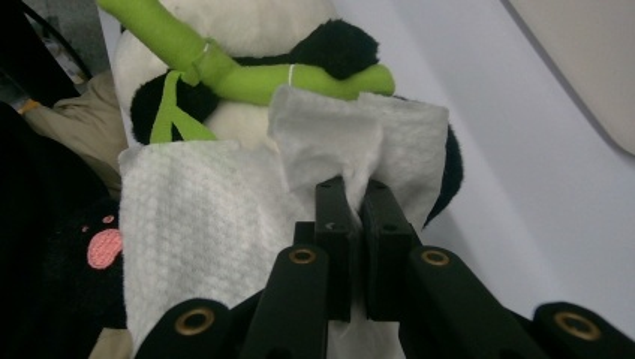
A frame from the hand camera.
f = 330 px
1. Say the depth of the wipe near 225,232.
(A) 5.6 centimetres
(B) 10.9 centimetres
(B) 10.9 centimetres
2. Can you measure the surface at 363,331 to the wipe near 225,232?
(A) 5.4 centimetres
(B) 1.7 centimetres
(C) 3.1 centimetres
(A) 5.4 centimetres
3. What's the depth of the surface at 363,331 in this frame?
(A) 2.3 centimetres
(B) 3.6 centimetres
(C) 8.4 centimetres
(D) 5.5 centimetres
(C) 8.4 centimetres
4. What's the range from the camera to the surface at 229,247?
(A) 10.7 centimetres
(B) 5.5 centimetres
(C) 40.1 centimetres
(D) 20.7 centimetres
(A) 10.7 centimetres
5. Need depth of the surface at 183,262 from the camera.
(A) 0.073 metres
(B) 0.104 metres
(B) 0.104 metres
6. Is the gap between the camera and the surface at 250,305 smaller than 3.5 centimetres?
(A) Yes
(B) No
(B) No
